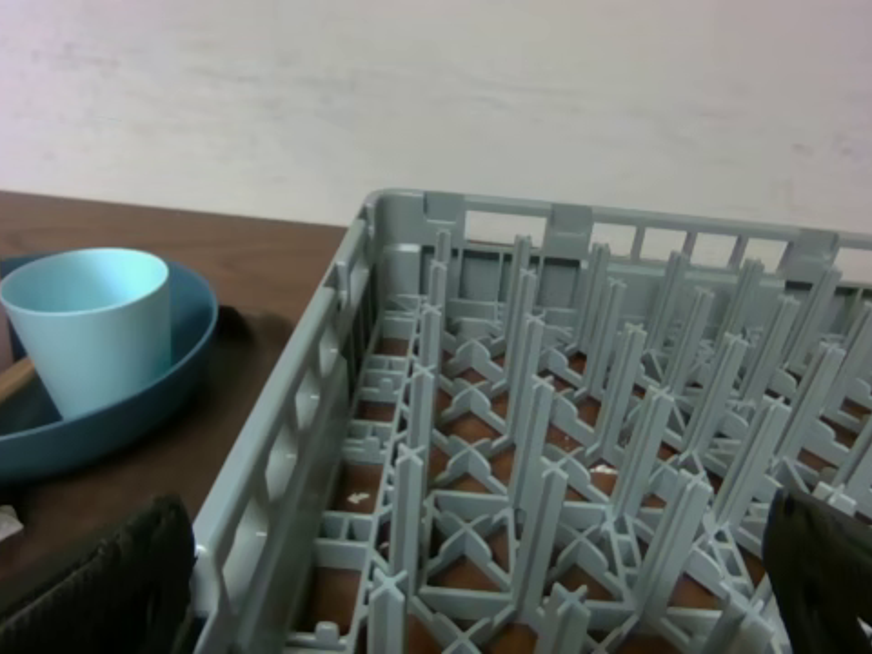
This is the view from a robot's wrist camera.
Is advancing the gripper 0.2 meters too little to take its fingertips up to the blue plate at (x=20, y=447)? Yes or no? no
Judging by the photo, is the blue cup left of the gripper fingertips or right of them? left
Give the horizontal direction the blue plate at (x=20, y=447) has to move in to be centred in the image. right
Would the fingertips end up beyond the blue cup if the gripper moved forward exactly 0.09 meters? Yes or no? no
